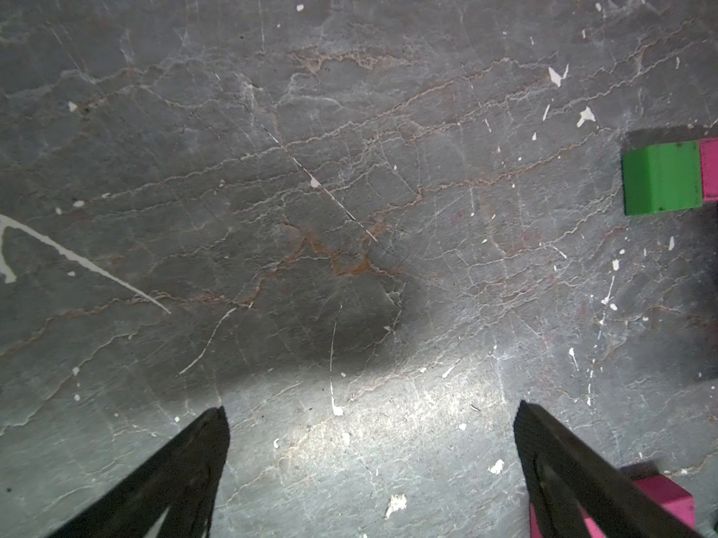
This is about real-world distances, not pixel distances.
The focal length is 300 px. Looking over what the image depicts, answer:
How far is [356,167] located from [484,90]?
71 millimetres

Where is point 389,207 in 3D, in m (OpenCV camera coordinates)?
(0.014, -0.026, 0.135)

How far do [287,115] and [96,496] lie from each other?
163 millimetres

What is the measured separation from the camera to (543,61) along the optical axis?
14.0cm

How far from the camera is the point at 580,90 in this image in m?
0.143

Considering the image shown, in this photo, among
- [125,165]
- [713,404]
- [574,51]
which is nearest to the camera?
[125,165]

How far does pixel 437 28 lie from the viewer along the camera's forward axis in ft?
0.437

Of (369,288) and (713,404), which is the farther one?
(713,404)

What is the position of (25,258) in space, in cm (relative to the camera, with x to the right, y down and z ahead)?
(-12.6, -0.4, 12.0)

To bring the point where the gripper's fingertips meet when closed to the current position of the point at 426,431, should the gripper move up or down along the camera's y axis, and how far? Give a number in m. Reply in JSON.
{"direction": "down", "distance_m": 0.024}

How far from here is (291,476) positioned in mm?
136

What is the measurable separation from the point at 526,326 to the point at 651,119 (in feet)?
0.406

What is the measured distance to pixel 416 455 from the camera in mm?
143

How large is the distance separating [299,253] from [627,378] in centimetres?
18.0

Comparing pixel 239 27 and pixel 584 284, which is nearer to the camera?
pixel 239 27

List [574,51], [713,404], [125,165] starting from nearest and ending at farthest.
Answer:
[125,165] < [574,51] < [713,404]

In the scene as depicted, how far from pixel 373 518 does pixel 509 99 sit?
0.195 metres

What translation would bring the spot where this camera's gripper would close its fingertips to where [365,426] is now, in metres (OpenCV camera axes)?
(-0.001, 0.020, 0.042)

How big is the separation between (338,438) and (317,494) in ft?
0.081

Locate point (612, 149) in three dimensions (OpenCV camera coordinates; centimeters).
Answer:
(13.1, -5.8, 14.7)

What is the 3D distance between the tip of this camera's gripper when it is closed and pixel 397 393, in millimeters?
46

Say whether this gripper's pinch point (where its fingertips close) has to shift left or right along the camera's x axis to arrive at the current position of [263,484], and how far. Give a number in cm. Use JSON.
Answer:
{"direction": "left", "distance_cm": 4.5}

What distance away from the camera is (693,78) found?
151mm

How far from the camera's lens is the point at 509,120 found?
14.0cm

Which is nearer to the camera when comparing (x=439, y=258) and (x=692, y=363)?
(x=439, y=258)

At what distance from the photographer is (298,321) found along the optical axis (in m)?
0.133

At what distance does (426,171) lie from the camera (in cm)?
13.6
